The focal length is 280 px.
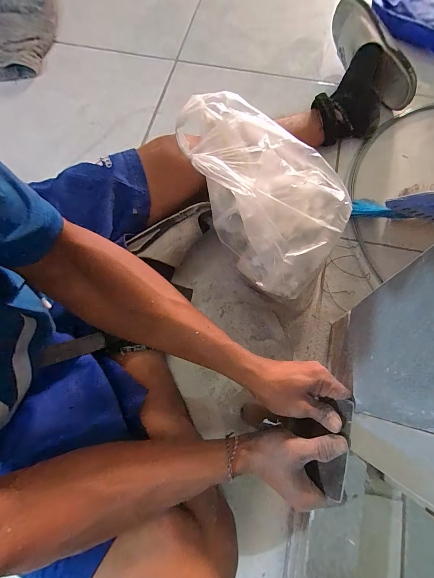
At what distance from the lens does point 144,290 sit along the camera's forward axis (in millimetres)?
282

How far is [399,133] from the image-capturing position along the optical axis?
56.0 cm

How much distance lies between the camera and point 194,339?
289 millimetres

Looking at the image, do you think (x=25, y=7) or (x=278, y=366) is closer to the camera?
(x=278, y=366)

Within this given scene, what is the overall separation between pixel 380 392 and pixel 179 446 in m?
0.217

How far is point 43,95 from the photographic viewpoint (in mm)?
700

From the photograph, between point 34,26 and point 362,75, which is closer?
point 362,75

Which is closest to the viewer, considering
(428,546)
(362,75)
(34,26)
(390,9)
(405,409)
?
(405,409)

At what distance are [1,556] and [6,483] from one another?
2.18 inches

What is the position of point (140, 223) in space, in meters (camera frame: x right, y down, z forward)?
(-0.113, -0.098, 0.463)

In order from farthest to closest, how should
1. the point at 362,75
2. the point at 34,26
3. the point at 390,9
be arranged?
the point at 34,26
the point at 390,9
the point at 362,75

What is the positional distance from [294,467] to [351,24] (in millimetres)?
782

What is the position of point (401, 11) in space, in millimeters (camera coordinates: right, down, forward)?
(456, -672, 651)

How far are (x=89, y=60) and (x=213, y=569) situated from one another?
997 millimetres

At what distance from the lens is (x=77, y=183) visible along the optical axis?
44.2 cm

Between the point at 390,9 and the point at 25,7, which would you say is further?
the point at 25,7

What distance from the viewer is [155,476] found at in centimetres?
27.4

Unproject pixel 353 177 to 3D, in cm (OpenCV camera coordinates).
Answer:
(28.0, -22.3, 54.1)

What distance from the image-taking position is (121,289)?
27.8 cm

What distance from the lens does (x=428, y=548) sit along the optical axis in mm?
332

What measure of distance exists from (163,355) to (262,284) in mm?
181

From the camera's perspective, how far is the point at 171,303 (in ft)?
0.949

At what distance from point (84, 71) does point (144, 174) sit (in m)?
0.475
